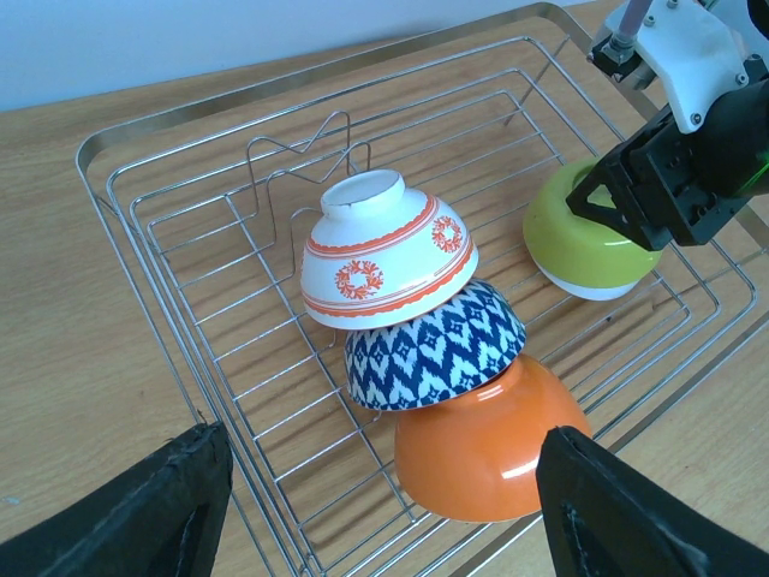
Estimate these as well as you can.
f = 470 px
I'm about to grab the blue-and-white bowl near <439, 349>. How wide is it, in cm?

About 4.4 centimeters across.

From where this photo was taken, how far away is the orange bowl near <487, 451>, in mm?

About 231 millimeters.

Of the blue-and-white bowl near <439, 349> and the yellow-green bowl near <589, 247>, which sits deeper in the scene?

The yellow-green bowl is the farther one.

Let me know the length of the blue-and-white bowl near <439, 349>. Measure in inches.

4.1 inches.

